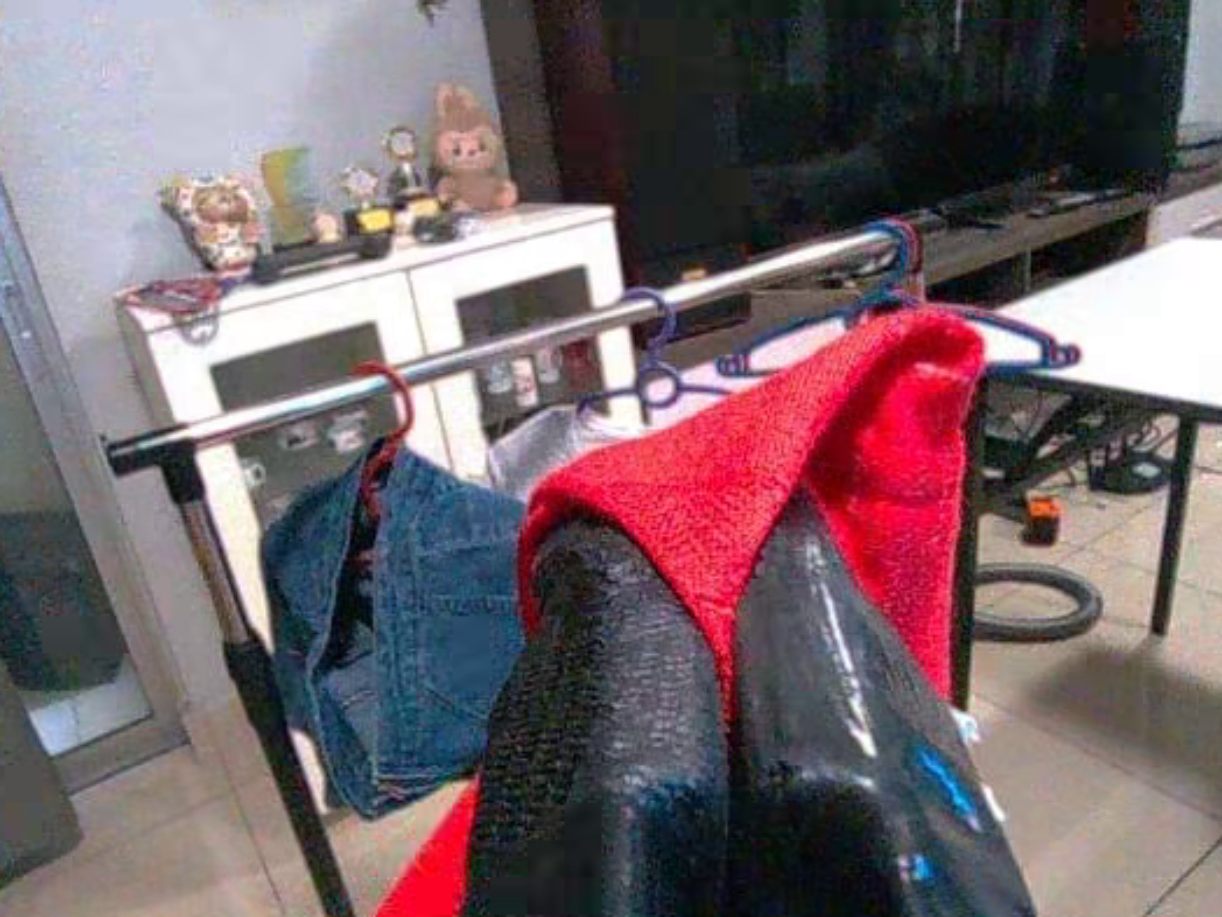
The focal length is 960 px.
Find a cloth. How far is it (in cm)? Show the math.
Position in the image: (397, 645)
Opposite edges: (391, 463), (391, 808)
Apparent span = 808 - 463 = 345 px
True span ≈ 25.6 cm
Depth = focal length * true span / apparent span = 960 * 25.6 / 345 = 71.2 cm
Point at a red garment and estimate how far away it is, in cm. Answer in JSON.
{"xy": [859, 428], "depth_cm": 10.2}
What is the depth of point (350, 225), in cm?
151.3
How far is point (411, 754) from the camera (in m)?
0.710
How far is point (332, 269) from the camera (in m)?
1.315
